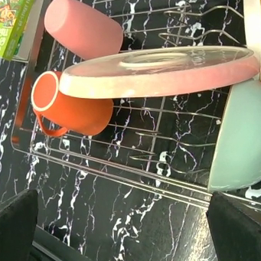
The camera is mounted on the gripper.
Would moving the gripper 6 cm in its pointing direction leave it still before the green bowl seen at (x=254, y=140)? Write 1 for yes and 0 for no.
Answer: 1
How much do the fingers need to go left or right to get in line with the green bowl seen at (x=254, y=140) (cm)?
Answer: Close to 10.9 cm right.
